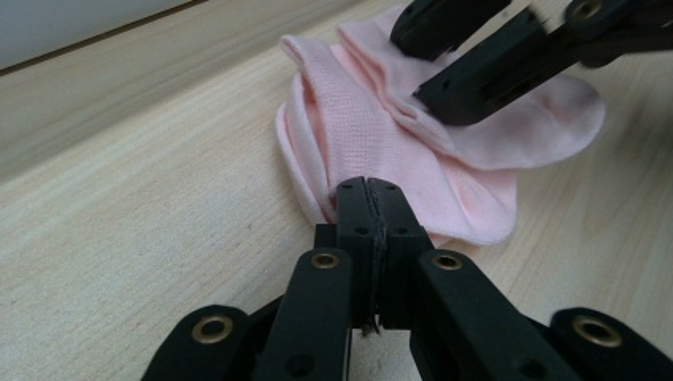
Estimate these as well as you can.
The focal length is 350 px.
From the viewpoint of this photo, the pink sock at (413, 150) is 11.2 cm away.
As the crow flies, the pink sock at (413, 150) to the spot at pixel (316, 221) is 3.9 cm.
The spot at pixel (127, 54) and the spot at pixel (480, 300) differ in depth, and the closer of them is the spot at pixel (480, 300).
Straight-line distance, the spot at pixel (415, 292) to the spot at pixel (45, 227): 10.4 cm.
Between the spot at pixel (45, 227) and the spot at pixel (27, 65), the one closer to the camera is the spot at pixel (45, 227).
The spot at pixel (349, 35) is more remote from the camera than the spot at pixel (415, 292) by 5.3 cm.
